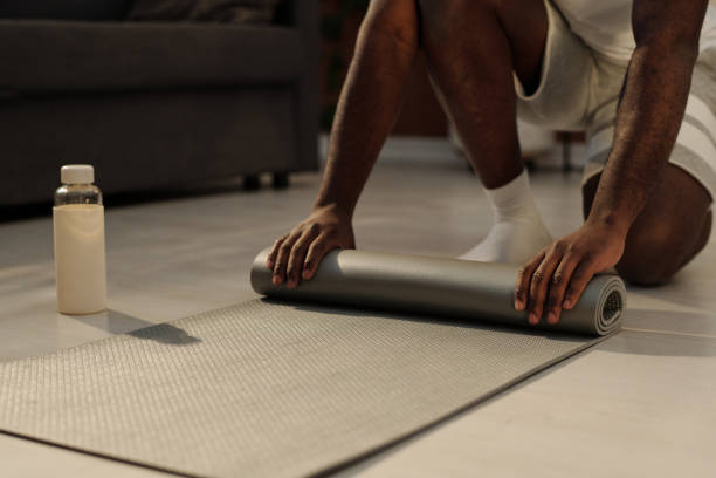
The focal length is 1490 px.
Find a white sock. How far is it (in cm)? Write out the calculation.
Position in the image: (511, 225)
Endpoints: (501, 261), (525, 170)
Apparent size = √((525 − 501)² + (261 − 170)²) = 94 px
Physical size ≈ 16.3 cm
Distance from the camera = focal length × physical size ÷ apparent size = 1490 × 16.3 ÷ 94 = 258.4 cm
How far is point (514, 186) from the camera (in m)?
2.562
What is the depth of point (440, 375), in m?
1.954
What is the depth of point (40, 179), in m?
3.425
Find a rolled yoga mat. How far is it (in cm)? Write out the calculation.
Position in the image: (441, 291)
Endpoints: (252, 270), (624, 305)
Apparent size = √((624 − 252)² + (305 − 270)²) = 374 px
Physical size ≈ 54.7 cm
Distance from the camera = focal length × physical size ÷ apparent size = 1490 × 54.7 ÷ 374 = 217.9 cm
